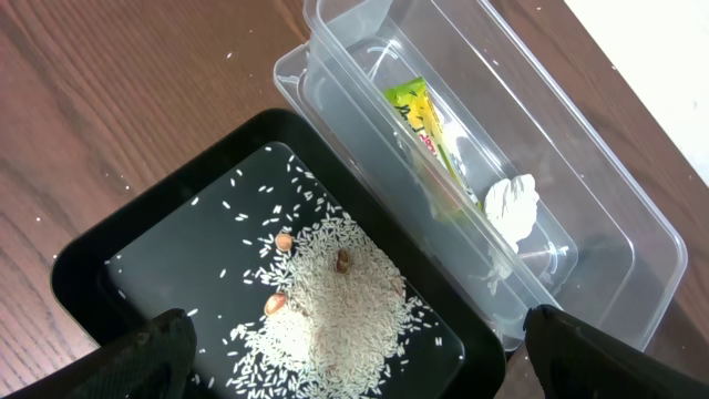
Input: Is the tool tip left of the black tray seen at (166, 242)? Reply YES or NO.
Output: NO
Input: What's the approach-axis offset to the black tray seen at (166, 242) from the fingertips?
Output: 15.1 cm
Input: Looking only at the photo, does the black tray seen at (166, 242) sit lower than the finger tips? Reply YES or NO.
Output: NO
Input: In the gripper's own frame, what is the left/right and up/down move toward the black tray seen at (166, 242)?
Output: left by 14.0 cm; down by 6.9 cm
